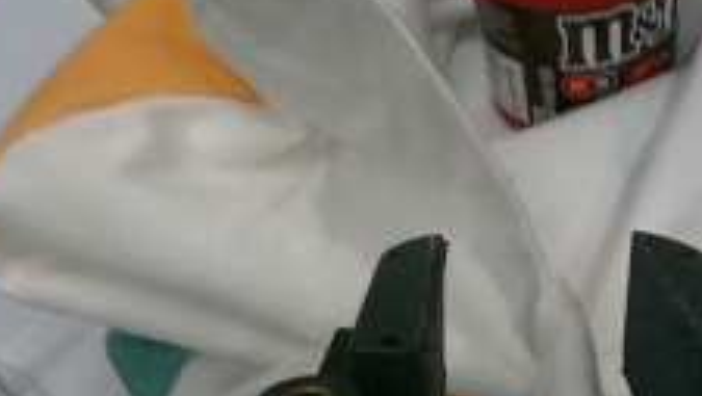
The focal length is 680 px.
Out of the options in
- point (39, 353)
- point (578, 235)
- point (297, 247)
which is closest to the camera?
point (297, 247)

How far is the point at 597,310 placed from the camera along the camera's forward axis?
0.518ft

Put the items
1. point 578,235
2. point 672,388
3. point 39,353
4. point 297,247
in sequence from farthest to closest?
point 39,353
point 578,235
point 297,247
point 672,388

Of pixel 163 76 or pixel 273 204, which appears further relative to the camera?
pixel 163 76

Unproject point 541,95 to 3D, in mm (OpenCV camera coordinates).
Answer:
(59, -32, 206)

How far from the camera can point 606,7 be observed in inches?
6.92

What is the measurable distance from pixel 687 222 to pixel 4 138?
0.171 metres

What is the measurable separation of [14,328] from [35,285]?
0.259 feet

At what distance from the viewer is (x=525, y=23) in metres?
0.187

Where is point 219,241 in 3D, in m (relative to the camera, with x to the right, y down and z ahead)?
(-0.027, 0.010, 0.151)

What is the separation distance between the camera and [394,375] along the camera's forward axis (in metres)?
0.073

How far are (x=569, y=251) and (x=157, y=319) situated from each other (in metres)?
0.104

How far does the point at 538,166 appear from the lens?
18.8cm

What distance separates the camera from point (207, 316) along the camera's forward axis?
0.159 meters

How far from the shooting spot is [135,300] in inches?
6.52

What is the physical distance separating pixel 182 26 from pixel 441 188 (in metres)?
0.097

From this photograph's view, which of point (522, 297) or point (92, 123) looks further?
point (92, 123)

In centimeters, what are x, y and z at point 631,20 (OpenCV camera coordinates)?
(7.7, -4.9, 18.0)

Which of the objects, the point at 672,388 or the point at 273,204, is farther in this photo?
the point at 273,204

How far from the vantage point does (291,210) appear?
0.158m

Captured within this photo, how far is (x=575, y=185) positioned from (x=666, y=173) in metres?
0.025

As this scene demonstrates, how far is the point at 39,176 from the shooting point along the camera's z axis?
0.552 ft

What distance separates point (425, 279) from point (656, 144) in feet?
0.375
